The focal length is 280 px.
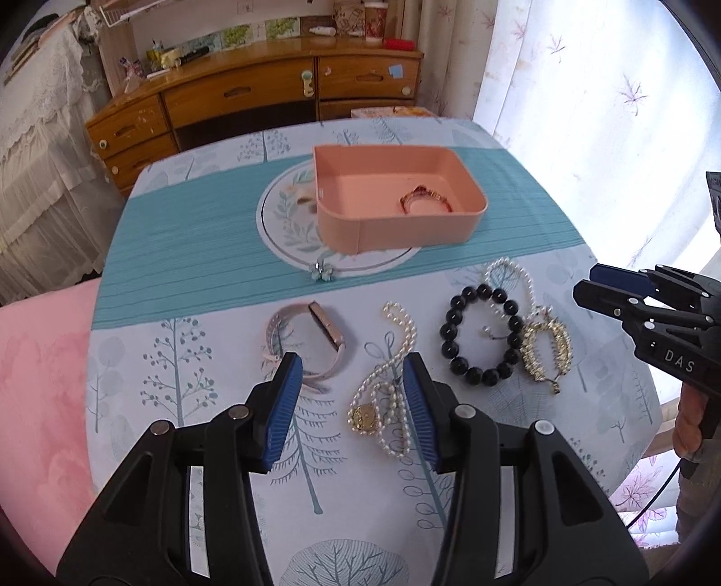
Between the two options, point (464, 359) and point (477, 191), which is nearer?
point (464, 359)

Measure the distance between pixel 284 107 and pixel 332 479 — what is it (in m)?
0.944

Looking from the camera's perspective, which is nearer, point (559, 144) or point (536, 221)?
point (536, 221)

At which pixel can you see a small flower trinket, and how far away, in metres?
[321, 272], 0.256 metres

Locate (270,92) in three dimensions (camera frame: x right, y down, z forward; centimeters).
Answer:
(-25.9, -59.4, 68.7)

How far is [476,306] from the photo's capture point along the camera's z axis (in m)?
0.246

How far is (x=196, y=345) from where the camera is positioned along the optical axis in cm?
21.6

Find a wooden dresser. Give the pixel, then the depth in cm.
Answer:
(253, 95), 67.8 cm

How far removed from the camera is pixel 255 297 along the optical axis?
245 mm

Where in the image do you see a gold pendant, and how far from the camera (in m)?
(365, 418), 0.190 m

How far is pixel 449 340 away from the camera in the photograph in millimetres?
220

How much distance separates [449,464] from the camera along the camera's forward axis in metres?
0.062

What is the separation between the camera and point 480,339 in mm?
229

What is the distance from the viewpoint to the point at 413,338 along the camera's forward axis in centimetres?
22.8

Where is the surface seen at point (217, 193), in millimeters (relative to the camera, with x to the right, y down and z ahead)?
(-182, -121, 325)

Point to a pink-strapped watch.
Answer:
[316,334]

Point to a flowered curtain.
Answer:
(586, 113)

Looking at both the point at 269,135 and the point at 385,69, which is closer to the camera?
the point at 269,135

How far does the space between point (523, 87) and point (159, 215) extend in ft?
2.243

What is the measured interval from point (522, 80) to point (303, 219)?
522 mm

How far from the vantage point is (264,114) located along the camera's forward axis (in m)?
0.754

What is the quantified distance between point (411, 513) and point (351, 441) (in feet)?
0.252
